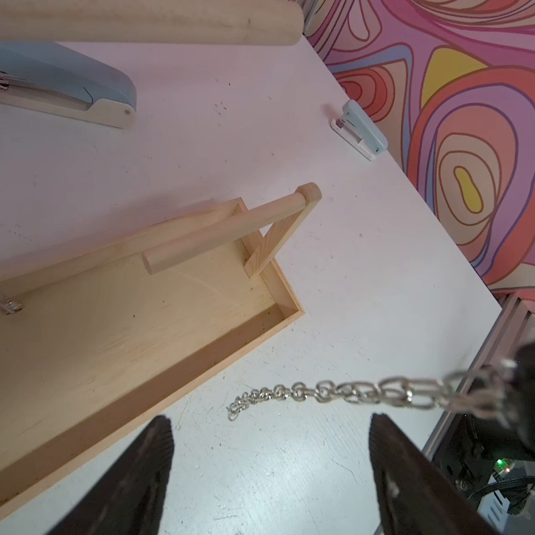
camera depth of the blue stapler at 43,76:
30.5 cm
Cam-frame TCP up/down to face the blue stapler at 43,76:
up
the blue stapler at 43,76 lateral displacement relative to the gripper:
23.1 cm left
